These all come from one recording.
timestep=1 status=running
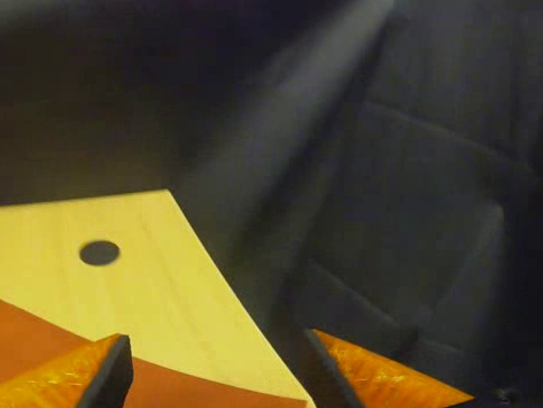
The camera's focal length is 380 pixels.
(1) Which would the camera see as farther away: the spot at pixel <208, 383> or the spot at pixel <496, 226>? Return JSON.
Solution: {"result": "spot at pixel <496, 226>"}
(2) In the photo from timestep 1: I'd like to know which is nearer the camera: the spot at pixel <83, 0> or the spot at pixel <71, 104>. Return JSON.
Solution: {"result": "spot at pixel <83, 0>"}
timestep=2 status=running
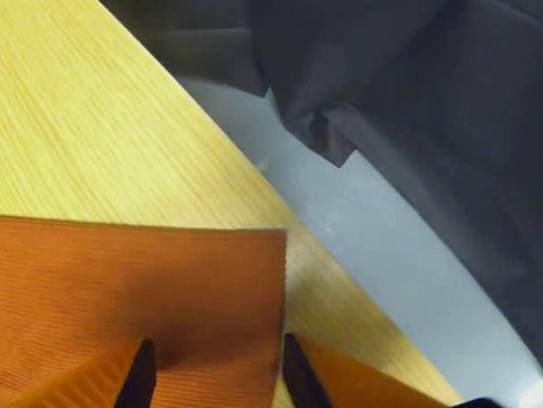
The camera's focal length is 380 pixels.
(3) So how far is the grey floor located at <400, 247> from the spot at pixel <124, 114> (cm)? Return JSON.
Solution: {"result_cm": 93.3}
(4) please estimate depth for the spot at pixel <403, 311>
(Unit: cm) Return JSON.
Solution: {"result_cm": 96.6}
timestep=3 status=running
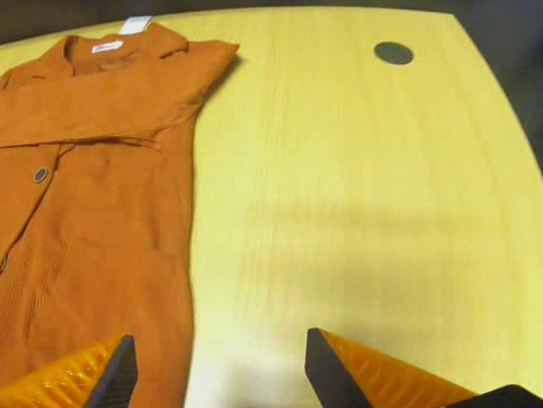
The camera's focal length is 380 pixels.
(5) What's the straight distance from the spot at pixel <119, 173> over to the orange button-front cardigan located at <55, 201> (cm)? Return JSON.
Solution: {"result_cm": 7.8}
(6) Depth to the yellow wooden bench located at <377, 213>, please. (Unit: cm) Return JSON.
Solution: {"result_cm": 33.7}
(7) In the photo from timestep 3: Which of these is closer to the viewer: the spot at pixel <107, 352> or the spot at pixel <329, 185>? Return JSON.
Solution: {"result": "spot at pixel <107, 352>"}
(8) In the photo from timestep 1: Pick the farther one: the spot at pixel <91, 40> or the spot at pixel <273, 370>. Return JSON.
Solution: {"result": "spot at pixel <91, 40>"}
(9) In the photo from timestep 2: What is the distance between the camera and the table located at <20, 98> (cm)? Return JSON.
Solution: {"result_cm": 16.5}
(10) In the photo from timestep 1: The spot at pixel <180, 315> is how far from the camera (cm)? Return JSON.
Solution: {"result_cm": 38.1}
